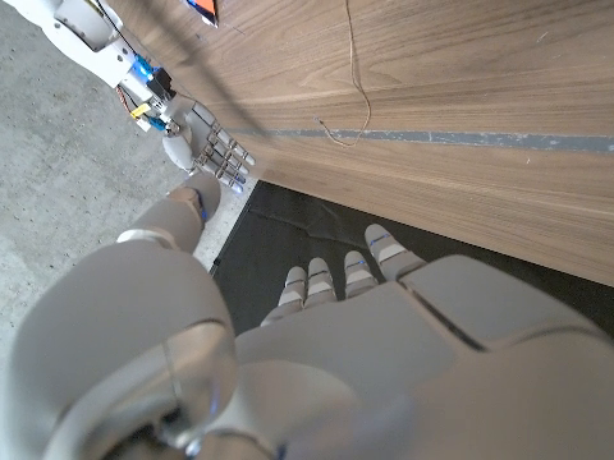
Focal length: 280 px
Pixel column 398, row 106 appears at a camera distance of 362 mm.
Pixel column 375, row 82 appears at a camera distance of 349 mm.
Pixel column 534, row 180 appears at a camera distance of 348 mm.
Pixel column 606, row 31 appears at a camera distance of 209 mm.
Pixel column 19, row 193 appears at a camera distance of 686 mm.
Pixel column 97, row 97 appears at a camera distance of 757 mm.
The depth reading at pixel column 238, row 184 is 608 mm.
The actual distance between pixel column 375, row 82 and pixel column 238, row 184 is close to 353 mm.
